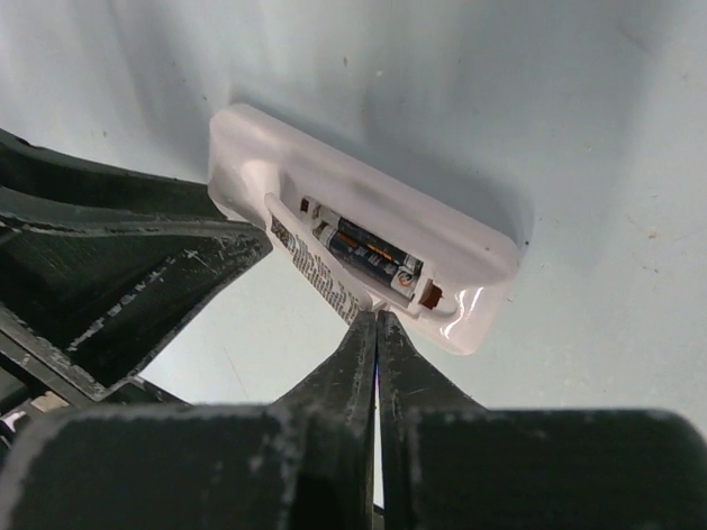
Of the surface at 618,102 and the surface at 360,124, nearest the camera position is the surface at 618,102.
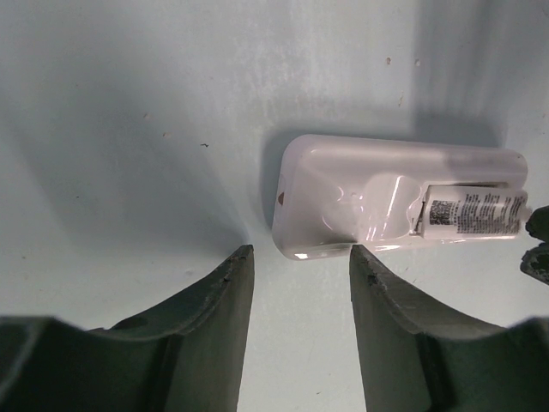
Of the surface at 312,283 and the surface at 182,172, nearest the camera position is the surface at 182,172.
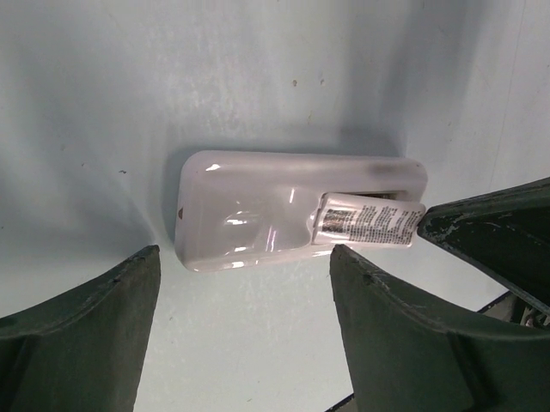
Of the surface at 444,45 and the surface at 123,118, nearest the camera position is the surface at 123,118.
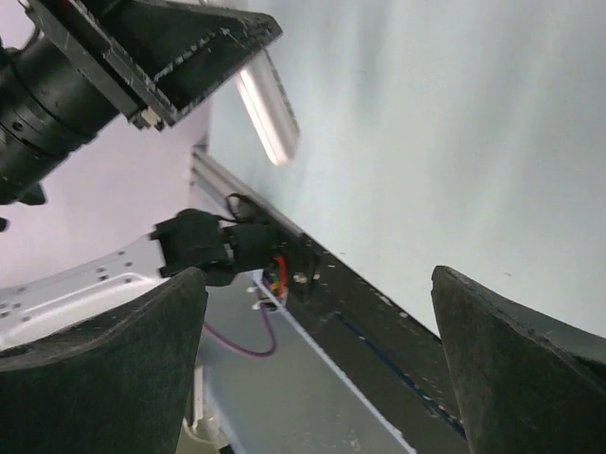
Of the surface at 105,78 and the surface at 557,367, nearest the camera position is the surface at 557,367.
